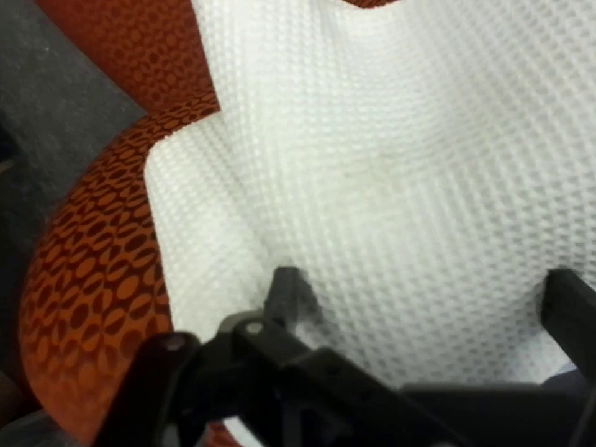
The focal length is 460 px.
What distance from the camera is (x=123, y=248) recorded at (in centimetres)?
24.0

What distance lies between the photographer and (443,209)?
14.7 cm

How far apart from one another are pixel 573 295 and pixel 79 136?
3.953ft

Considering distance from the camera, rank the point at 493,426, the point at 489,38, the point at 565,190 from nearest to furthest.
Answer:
the point at 493,426, the point at 565,190, the point at 489,38

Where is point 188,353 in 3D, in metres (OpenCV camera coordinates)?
(-0.025, 0.030, 0.107)

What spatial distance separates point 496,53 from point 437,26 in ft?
0.095

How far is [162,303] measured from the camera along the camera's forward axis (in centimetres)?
20.7

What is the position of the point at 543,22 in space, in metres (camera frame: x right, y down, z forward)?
(0.083, -0.068, 0.149)

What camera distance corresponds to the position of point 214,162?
0.190 metres

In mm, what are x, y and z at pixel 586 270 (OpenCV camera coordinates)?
(95, 16, 143)

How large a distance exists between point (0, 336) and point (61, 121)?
2.446ft

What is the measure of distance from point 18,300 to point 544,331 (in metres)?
1.532

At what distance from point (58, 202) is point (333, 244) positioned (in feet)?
4.110

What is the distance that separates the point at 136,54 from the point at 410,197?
0.495 m

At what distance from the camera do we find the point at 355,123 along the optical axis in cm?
16.3

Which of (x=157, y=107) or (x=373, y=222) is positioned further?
(x=157, y=107)

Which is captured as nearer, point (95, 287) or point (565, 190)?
point (565, 190)

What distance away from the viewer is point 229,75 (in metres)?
0.160

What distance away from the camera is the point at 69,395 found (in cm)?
22.1

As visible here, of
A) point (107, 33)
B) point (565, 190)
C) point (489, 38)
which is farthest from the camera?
point (107, 33)

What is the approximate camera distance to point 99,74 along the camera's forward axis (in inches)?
42.23

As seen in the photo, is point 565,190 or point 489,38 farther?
point 489,38

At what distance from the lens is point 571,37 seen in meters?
0.143
